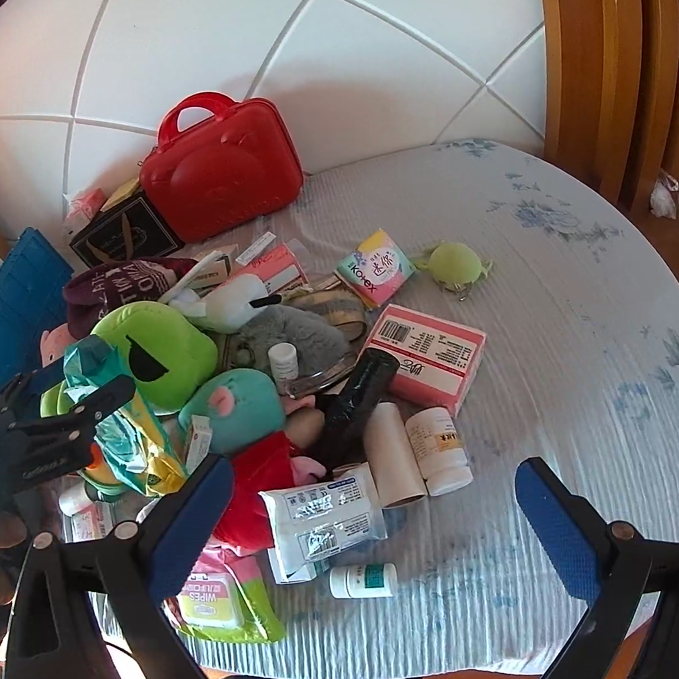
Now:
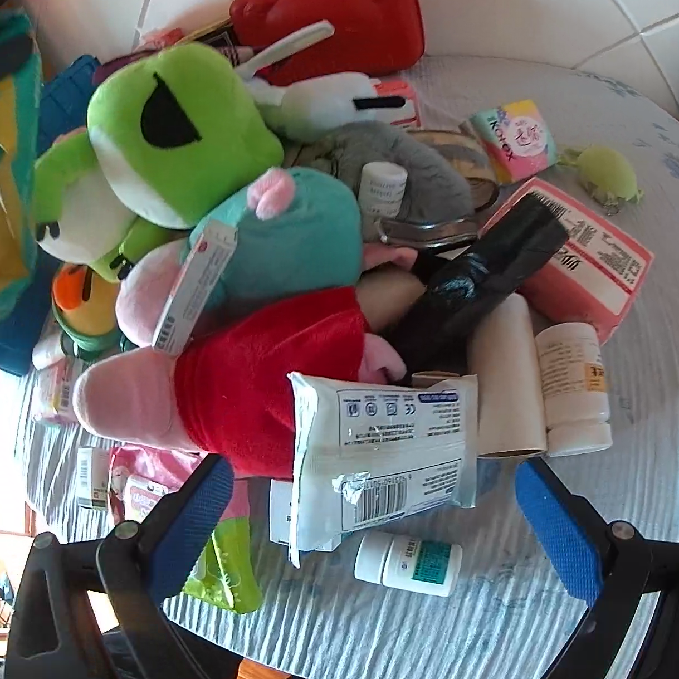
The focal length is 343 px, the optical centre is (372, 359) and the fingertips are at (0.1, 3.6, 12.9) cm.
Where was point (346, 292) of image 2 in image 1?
[279, 435]
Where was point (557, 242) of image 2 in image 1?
[391, 371]
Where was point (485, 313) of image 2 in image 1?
[365, 421]
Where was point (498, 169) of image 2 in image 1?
[365, 300]
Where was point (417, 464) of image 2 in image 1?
[338, 520]
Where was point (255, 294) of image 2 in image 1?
[229, 449]
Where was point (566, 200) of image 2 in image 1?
[411, 318]
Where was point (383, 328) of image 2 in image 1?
[308, 445]
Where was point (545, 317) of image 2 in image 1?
[414, 405]
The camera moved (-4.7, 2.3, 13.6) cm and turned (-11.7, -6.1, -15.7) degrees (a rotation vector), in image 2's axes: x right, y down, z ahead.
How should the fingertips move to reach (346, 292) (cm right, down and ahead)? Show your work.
Same point in image 1: (279, 435)
Lens distortion: too large to triangulate
Depth ~ 18.0 cm
Right of the camera = (x - centre x) * depth / focal length = (346 - 372) * 18.0 / 343 = -1.4 cm
Down from the camera = (y - centre y) * depth / focal length = (292 - 359) * 18.0 / 343 = -3.5 cm
From the fingertips = (right, down, depth) - fingertips = (-1.4, -3.5, 18.0) - (0.1, 3.6, 12.9) = (-1.5, -7.1, 5.1) cm
If I closed now, would that point be between the fingertips? no
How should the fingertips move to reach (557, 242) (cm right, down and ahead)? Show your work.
Same point in image 1: (391, 371)
Lens distortion: too large to triangulate
Depth ~ 15.4 cm
Right of the camera ~ 9.8 cm
Down from the camera ~ -6.2 cm
From the fingertips = (right, down, depth) - fingertips = (9.8, -6.2, 15.4) - (0.1, 3.6, 12.9) = (9.7, -9.8, 2.5) cm
If I closed now, would that point be between the fingertips? no
